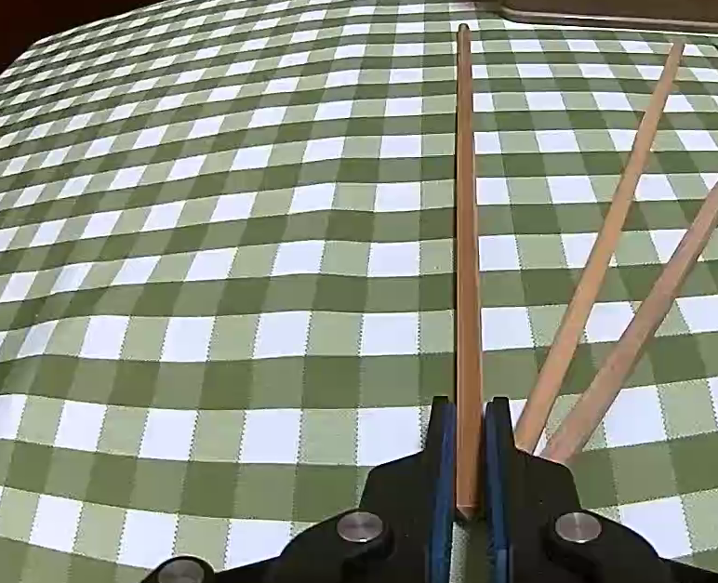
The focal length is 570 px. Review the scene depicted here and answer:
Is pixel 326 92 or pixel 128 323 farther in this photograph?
pixel 326 92

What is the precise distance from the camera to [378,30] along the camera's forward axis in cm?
28.1

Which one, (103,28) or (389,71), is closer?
(389,71)

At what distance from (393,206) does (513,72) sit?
0.102m

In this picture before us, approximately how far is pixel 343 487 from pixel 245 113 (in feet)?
0.565

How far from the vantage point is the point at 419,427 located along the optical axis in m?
0.131

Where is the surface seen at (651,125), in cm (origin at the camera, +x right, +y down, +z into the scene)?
(11.2, -6.6, 19.7)

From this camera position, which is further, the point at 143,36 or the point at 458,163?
the point at 143,36

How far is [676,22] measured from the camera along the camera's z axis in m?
0.250

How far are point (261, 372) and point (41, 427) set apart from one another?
70mm

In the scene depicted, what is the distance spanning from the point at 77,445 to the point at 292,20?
26.1 cm

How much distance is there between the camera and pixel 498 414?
11.2cm

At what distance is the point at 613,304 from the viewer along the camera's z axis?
143mm

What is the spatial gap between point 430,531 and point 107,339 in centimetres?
12.2

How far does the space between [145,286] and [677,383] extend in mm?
156

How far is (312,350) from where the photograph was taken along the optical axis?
14.9 centimetres

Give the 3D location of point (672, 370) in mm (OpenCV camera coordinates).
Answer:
(77, 20, 126)

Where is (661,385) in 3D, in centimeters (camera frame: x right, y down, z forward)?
(7.3, 2.4, 12.4)

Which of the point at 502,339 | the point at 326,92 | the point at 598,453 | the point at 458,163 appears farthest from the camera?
the point at 326,92

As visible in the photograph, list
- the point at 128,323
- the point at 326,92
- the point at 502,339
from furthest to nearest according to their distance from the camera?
1. the point at 326,92
2. the point at 128,323
3. the point at 502,339

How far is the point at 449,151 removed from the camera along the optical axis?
0.200 meters

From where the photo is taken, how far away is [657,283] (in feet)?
0.478

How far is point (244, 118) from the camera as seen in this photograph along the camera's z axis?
0.236m
